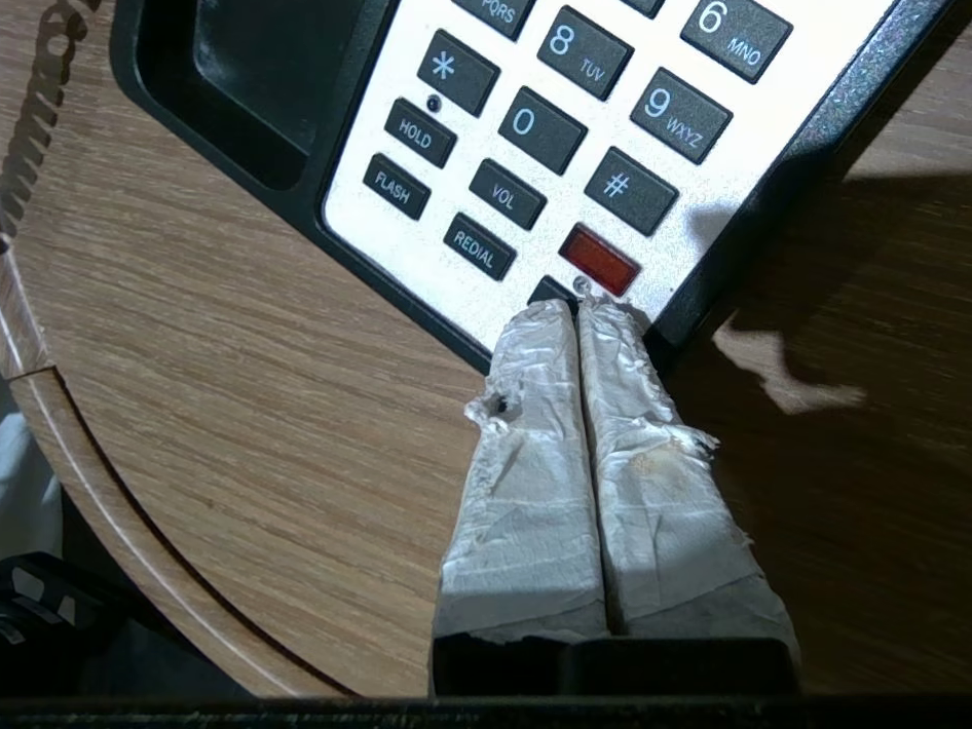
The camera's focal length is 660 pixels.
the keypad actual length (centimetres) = 1.4
